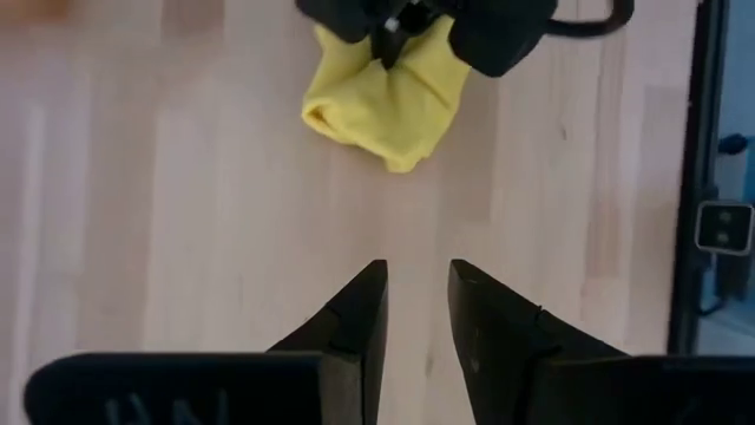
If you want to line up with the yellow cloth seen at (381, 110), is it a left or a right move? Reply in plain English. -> Horizontally, the yellow cloth seen at (381, 110) is offset from the gripper to the left.
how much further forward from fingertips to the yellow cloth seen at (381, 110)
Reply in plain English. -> Along the tool axis, the yellow cloth seen at (381, 110) sits beyond the tool tip by 207 millimetres.
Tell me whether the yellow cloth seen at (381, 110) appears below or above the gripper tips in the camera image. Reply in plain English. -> In the camera image, the yellow cloth seen at (381, 110) is above the gripper tips.
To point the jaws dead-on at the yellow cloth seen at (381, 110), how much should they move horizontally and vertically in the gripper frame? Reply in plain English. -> The sideways and vertical offset from the gripper's axis to the yellow cloth seen at (381, 110) is 10 millimetres left and 32 millimetres up.
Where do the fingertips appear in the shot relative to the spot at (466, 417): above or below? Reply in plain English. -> In the shot, the fingertips are above the spot at (466, 417).
